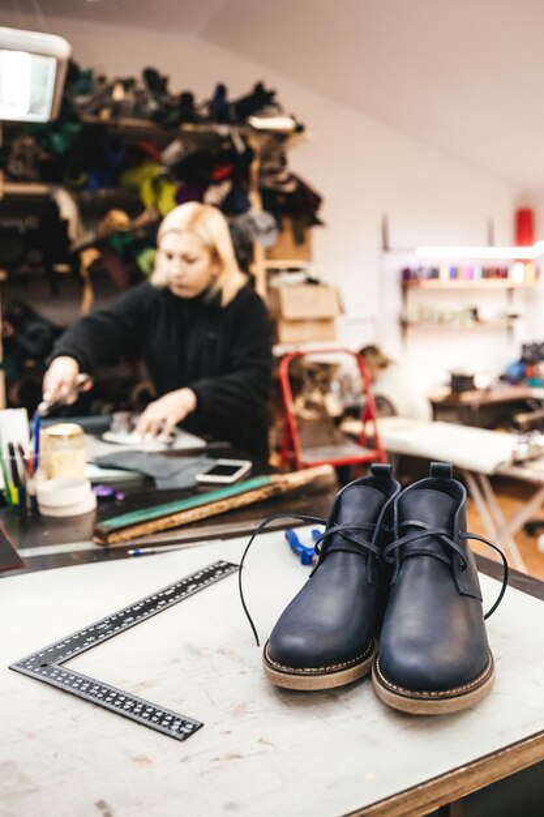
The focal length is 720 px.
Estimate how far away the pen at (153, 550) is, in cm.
112.9
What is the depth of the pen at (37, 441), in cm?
142.7
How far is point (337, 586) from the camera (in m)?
0.760
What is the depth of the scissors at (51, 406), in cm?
197.1
